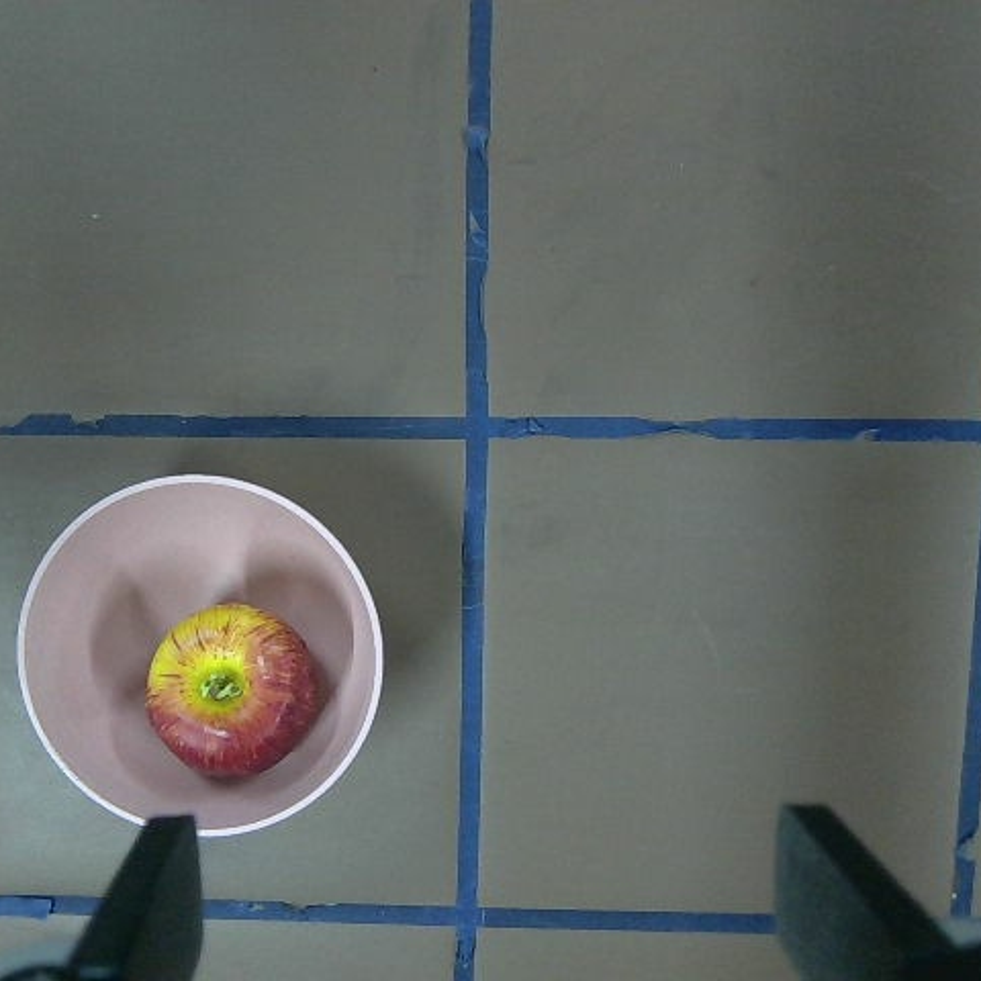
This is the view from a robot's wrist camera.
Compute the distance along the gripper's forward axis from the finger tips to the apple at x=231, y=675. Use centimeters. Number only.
22.8

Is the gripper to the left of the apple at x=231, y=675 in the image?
no

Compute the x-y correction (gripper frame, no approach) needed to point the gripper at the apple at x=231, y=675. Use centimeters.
8.7 left and 3.9 down

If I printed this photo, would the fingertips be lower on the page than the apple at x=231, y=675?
yes

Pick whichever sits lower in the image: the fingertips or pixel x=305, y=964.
pixel x=305, y=964

